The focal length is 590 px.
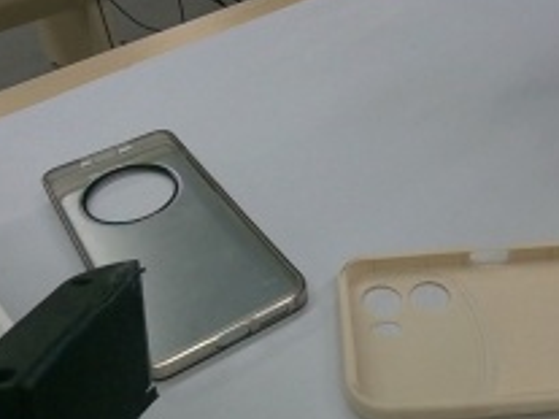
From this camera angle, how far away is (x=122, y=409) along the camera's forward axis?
0.284 ft

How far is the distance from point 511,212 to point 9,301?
0.818ft

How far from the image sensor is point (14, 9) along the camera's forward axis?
1.610m

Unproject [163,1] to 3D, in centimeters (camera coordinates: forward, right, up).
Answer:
(228.8, -42.8, 77.3)

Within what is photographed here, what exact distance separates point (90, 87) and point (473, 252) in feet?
1.052

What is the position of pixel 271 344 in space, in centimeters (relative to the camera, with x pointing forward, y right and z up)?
(24.3, -0.3, -5.7)

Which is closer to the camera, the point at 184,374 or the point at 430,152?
the point at 184,374

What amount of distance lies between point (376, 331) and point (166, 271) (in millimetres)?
107

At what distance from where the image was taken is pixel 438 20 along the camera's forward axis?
0.501m

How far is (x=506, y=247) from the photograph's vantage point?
0.874ft

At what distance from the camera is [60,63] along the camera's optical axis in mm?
2169

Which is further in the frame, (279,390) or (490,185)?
(490,185)

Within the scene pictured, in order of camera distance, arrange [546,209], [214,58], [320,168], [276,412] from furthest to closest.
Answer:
[214,58] → [320,168] → [546,209] → [276,412]

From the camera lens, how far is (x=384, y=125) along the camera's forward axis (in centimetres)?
37.4

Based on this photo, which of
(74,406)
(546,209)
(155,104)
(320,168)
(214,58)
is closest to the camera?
(74,406)

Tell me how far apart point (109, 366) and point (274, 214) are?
0.232m

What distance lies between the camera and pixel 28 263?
301 millimetres

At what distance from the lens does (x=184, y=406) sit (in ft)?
0.732

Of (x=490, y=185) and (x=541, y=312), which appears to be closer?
(x=541, y=312)

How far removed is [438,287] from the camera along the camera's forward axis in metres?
0.258

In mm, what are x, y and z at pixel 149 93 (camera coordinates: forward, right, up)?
(442, -93, 84)

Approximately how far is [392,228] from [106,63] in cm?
35.8

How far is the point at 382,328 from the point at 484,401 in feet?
0.174
